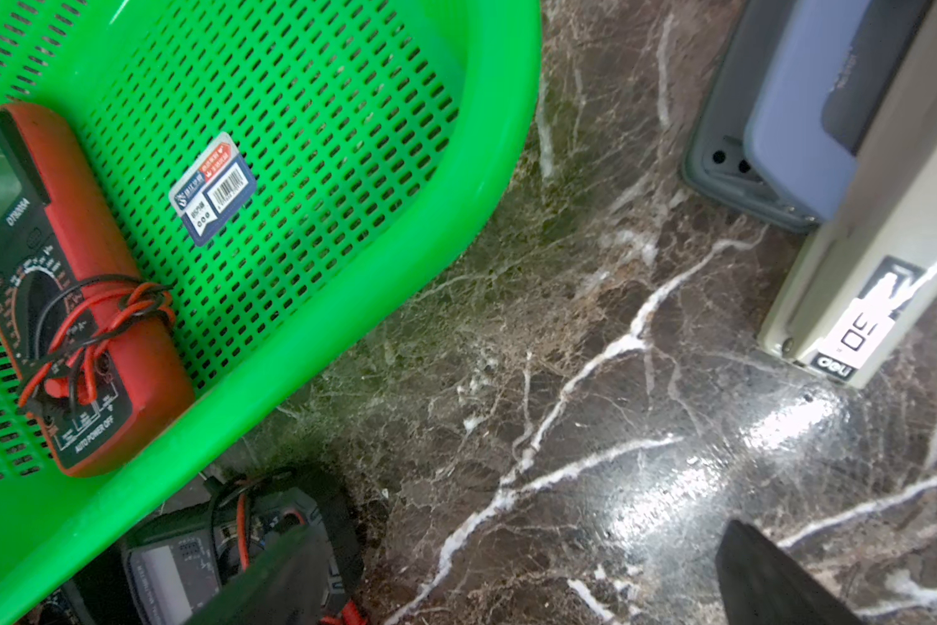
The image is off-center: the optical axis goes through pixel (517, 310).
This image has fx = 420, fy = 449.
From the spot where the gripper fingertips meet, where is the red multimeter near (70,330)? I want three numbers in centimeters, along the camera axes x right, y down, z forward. -23.0, -4.2, 11.8
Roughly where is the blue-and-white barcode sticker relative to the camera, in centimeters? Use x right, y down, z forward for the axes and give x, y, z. -16.9, -6.1, 22.9
